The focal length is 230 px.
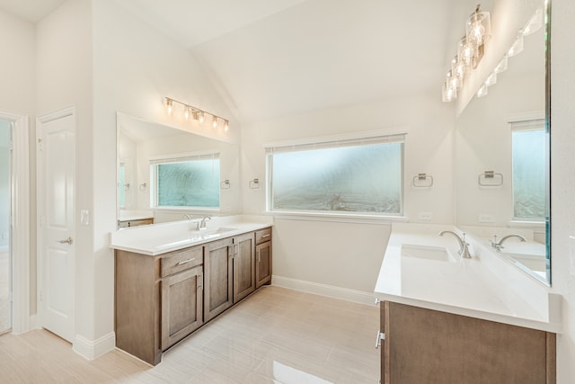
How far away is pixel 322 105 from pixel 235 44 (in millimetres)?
1269

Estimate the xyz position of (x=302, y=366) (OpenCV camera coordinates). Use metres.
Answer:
(0.12, 1.39, 1.86)

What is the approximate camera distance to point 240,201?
3.70 metres

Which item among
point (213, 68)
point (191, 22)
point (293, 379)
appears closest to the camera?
point (293, 379)

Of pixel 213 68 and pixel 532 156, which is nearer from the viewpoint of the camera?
pixel 532 156

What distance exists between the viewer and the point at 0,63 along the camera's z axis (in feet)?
6.98

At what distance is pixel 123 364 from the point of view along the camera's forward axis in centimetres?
186

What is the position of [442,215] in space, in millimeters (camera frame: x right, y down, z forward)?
(1699, 256, 2559)

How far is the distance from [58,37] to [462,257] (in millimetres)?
3941

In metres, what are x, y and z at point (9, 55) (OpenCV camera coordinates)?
(-2.62, -1.29, 2.20)

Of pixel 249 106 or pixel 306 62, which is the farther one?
pixel 249 106

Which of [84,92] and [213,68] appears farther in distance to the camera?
[213,68]

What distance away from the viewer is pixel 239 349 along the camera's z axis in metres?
2.05

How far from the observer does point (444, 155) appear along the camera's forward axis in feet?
8.36

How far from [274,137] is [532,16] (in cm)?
277

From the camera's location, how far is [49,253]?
2283 millimetres

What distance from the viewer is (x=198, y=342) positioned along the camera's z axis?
84.5 inches

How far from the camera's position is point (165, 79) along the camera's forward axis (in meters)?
2.62

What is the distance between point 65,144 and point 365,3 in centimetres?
303

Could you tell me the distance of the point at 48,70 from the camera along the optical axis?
2.28 meters

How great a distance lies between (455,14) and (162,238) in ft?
11.2

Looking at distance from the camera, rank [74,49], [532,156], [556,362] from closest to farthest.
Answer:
[556,362]
[532,156]
[74,49]

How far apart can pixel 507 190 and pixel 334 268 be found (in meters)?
2.11
